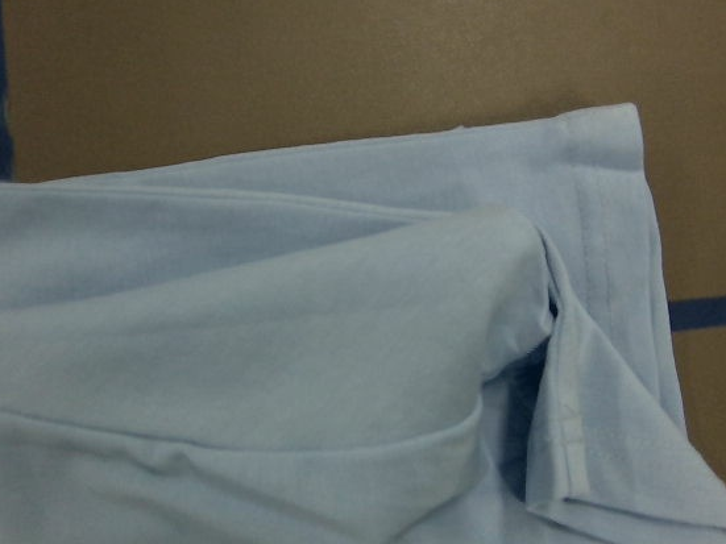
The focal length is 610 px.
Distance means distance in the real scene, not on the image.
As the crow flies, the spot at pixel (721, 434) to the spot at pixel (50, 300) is 0.209 meters.
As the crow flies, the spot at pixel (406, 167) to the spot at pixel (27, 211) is 0.111 meters.
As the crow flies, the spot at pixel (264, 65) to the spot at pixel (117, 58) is 0.045 meters.
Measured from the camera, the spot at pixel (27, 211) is 0.178 meters away.
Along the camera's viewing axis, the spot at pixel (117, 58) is 0.190 meters out.
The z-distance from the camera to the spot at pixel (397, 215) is 0.184 meters.
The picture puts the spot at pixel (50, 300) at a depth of 0.178 meters.
